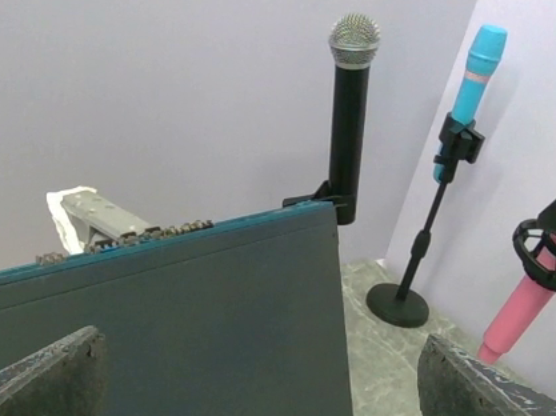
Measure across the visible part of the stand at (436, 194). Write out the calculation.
Real span ≈ 33.3 cm
Edge pixels: (391, 324), (461, 124)
Apparent span = √((461 − 391)² + (324 − 124)²) = 212 px
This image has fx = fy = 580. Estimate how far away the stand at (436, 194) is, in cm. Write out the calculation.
Depth = focal length × real span / apparent span = 580 × 33.3 / 212 = 91.1 cm
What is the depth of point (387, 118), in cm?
93.7
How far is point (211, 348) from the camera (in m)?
0.504
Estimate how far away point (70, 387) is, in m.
0.122
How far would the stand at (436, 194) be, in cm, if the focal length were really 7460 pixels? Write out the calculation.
Depth = focal length × real span / apparent span = 7460 × 33.3 / 212 = 1171.8 cm
